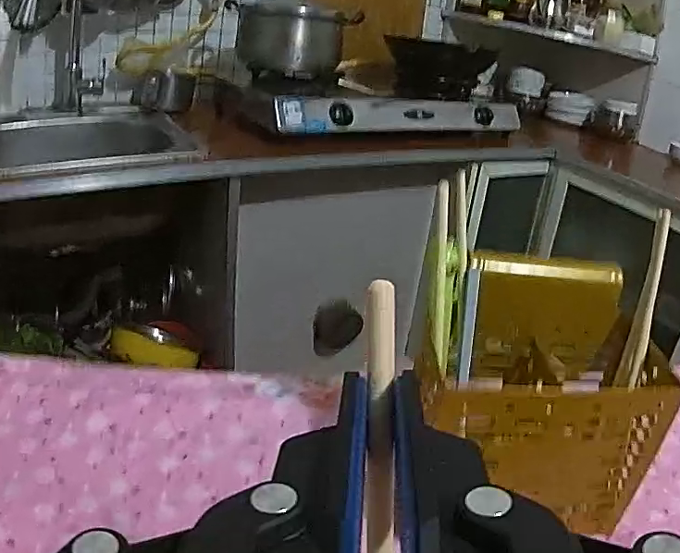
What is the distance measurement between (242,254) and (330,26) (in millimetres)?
528

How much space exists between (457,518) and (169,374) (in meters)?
0.409

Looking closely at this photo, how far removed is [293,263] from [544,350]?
34.41 inches

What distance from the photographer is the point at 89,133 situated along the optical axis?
104.9cm

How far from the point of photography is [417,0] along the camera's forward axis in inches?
64.39

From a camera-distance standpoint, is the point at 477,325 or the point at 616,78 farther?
the point at 616,78

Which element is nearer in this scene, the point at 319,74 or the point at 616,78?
the point at 319,74

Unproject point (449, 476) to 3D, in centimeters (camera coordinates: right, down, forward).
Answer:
(1.7, 3.2, 8.7)

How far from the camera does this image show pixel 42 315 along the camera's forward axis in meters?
1.220

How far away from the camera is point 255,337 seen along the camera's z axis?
1.212m

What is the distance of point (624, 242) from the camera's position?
1.329m

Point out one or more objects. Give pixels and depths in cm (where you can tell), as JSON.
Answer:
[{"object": "pale wooden chopstick", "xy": [380, 549]}, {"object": "pink flowered tablecloth", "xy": [10, 494], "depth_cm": 30.8}, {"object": "gas stove", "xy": [380, 110], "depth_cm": 116.6}, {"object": "sink", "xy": [56, 142], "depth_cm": 98.0}]

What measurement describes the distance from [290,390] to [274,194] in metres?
0.684

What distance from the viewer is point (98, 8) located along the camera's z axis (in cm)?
110.2

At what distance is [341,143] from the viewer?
1.124 meters

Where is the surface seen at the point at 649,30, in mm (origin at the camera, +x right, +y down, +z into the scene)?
(1035, -824, 1592)

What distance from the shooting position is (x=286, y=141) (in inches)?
43.19

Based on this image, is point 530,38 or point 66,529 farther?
point 530,38
